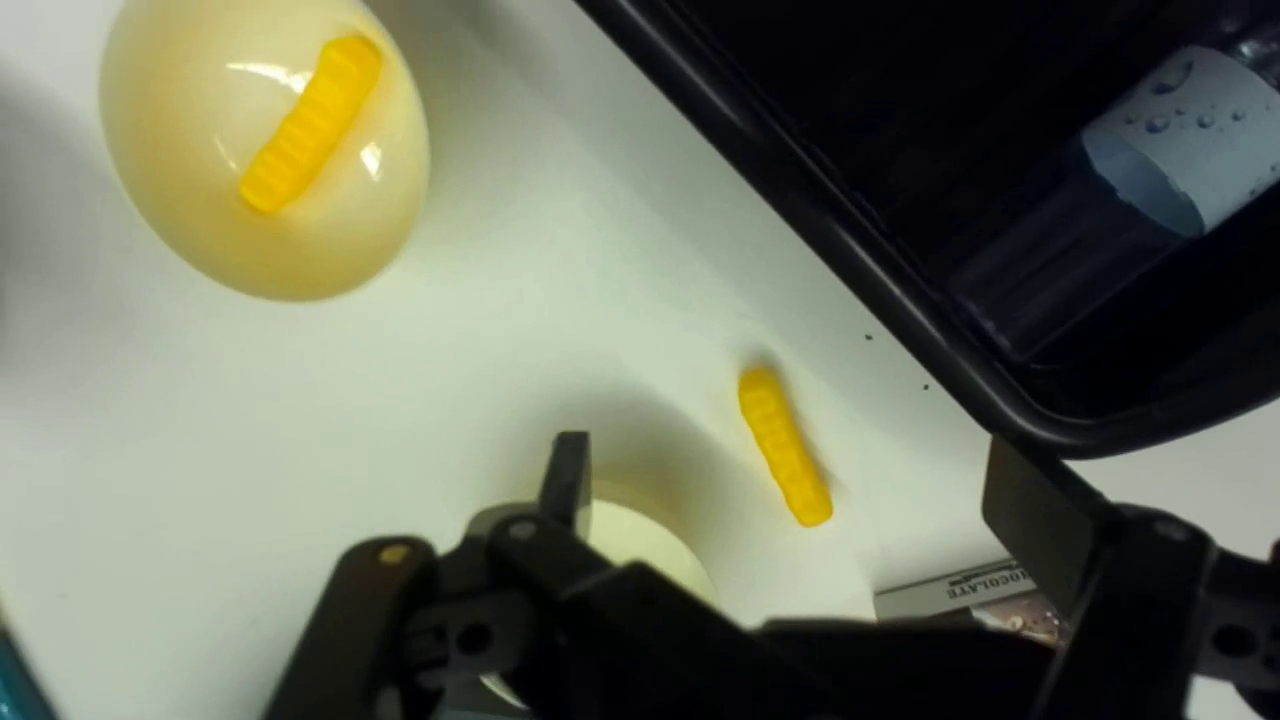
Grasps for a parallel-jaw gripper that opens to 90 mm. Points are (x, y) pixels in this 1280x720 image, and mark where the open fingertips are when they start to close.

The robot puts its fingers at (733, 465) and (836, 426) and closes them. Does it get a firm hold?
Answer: Yes

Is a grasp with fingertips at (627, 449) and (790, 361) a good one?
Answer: No

